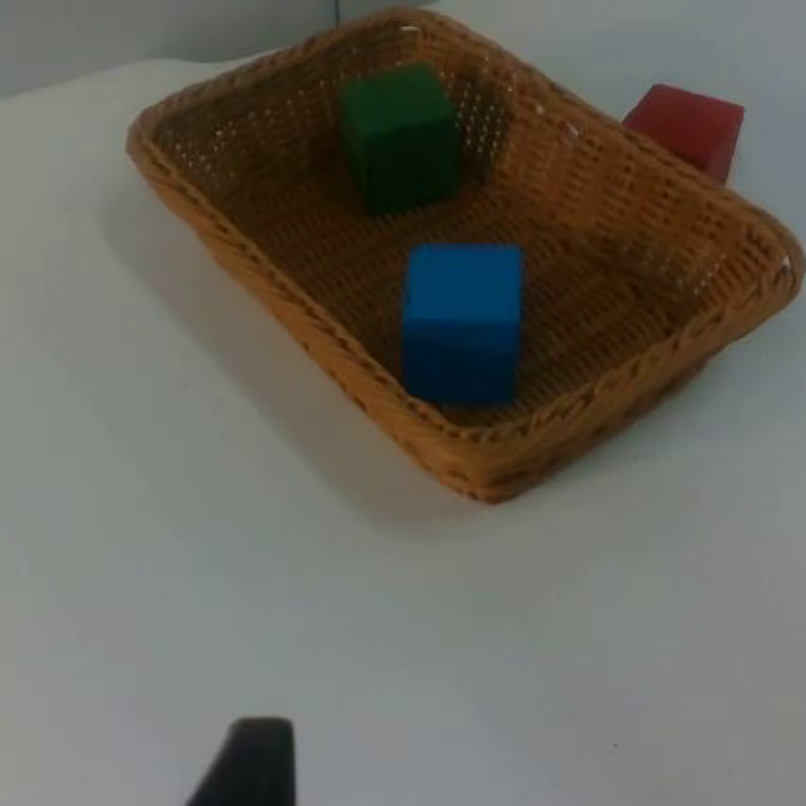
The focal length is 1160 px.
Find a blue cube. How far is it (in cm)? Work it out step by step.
Location: (465, 319)
Endpoints: (461, 243), (461, 404)
Size in the image = 404 - 243 = 161 px
True size ≈ 7.0 cm
Distance from the camera = focal length × true size / size in the image = 1160 × 7.0 / 161 = 50.4 cm
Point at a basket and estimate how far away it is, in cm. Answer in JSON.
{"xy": [283, 313], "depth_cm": 49.7}
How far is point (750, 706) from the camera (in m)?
0.430
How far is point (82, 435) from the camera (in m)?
0.538
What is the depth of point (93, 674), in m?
0.456
